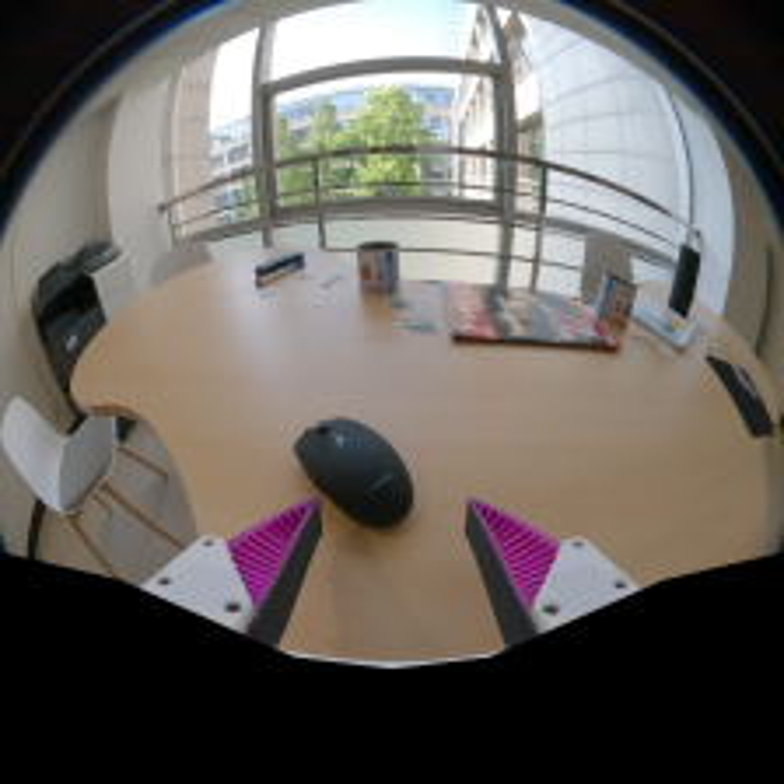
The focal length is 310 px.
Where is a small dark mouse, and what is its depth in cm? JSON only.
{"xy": [362, 470], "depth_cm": 20.0}
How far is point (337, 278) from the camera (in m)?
0.59
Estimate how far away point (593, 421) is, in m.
0.27
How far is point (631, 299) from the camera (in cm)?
38.9
